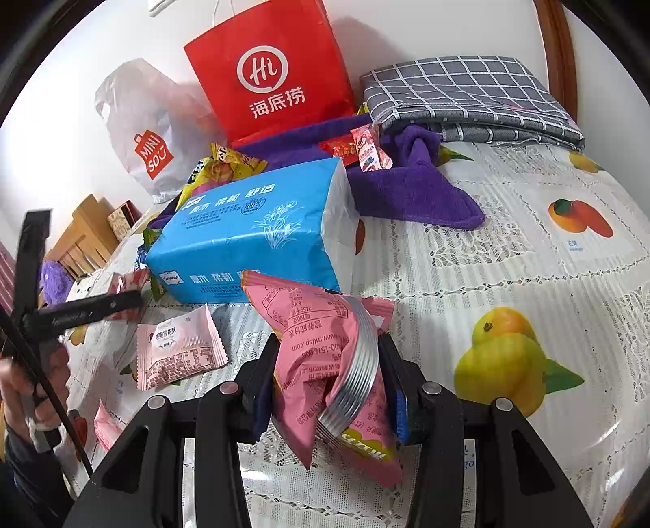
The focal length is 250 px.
closer to camera: the blue tissue pack at (252, 232) or the white shopping bag at (150, 134)?
blue tissue pack
How far is the folded grey checked cloth at (471, 94) from where the picture was taken? Report lengths in centimetres.
25.8
In terms of distance from the camera, does the purple towel at (410, 191) exceed the small pink pack at (179, 353)? Write 1 for yes and 0 for no.
1
Compute the depth of the crumpled pink snack bag at (325, 366) in camera coordinates. Report lengths in centimetres.
7.7
Guess how far the red paper bag at (268, 77) is from the lens. Report lengths in centimetres.
28.6
How much distance separates the camera from the point at (148, 425)? Report lengths in centimetres.
5.0
